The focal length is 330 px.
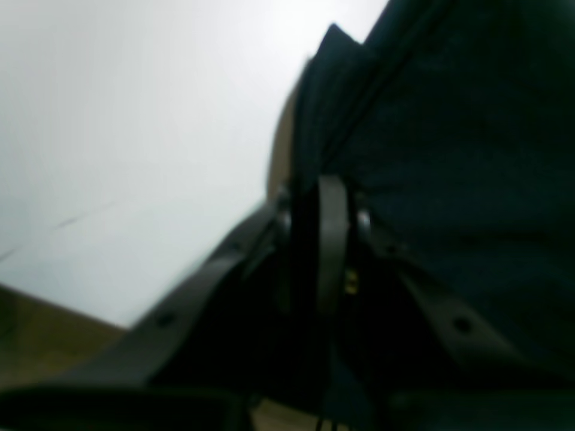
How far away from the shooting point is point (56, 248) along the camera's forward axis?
0.12 metres

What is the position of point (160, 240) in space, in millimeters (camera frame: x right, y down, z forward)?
(-46, 9, 124)

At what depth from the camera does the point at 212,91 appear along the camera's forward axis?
0.12m

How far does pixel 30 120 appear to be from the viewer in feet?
0.36

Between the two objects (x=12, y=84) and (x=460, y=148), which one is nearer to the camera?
(x=12, y=84)

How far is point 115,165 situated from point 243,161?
44mm

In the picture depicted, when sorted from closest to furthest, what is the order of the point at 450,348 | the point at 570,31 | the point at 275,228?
the point at 450,348 → the point at 275,228 → the point at 570,31

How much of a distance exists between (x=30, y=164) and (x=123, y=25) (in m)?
0.06

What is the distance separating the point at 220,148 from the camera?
0.12 m

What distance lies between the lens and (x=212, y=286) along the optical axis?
0.07 m

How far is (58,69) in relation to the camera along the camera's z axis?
0.364 feet

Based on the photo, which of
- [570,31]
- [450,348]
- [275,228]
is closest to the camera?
[450,348]

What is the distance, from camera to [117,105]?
11.5cm

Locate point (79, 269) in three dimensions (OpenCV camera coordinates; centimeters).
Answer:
(-7.3, 1.9, 12.1)

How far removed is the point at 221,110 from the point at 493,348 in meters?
0.11

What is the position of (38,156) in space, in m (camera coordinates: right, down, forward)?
(-0.082, -0.019, 0.113)

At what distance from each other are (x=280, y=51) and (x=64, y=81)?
0.239 feet

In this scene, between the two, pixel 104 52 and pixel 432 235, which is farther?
pixel 432 235

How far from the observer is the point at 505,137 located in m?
0.15

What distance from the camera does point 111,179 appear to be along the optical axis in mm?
118

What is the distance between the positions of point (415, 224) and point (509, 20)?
10.6 centimetres

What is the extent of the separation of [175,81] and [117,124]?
2.5 cm
